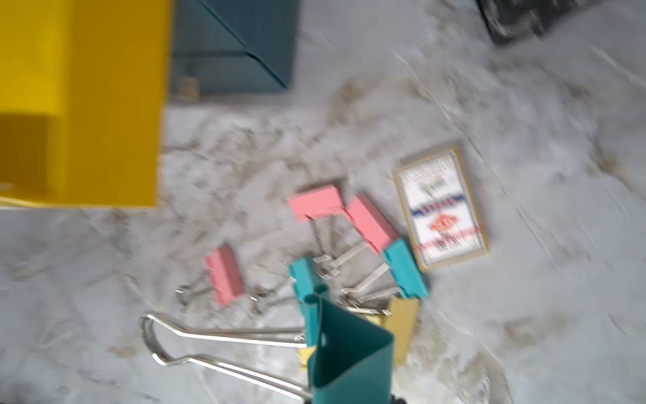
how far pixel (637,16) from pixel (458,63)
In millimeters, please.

141 millimeters

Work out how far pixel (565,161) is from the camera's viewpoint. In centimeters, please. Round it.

26 centimeters

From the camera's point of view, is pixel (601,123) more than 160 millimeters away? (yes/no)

Yes

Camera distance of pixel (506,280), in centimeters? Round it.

27 centimeters

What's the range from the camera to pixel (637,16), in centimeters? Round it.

26 centimeters

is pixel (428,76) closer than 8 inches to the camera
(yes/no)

No

